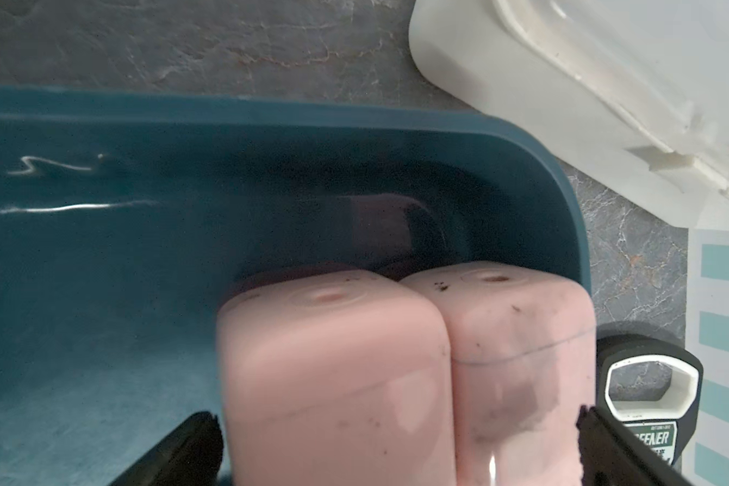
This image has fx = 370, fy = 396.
### my fingertips and the dark blue bin located at <79, 217>, less than 50mm apart?
no

